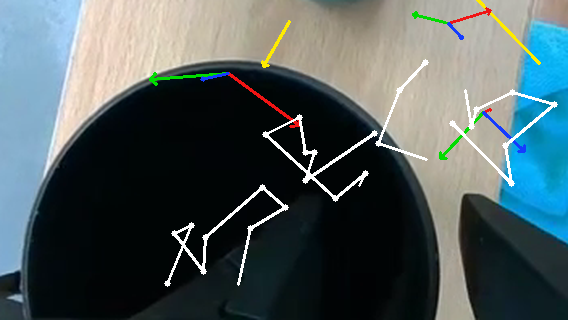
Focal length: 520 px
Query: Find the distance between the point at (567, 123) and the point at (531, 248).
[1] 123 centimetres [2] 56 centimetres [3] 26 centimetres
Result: [3]
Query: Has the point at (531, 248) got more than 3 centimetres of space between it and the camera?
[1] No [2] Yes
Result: [2]
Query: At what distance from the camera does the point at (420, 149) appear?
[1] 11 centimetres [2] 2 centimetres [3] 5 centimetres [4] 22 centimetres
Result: [4]
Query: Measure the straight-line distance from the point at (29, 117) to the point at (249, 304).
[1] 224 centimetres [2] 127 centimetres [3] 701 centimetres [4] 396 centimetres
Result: [2]
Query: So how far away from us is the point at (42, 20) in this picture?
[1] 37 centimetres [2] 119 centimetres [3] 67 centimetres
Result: [2]
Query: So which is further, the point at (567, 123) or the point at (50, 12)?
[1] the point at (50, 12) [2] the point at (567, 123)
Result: [1]
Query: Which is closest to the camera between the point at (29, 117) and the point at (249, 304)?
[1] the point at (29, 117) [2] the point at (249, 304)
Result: [2]
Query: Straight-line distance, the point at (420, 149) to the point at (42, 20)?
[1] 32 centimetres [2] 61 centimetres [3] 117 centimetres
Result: [3]
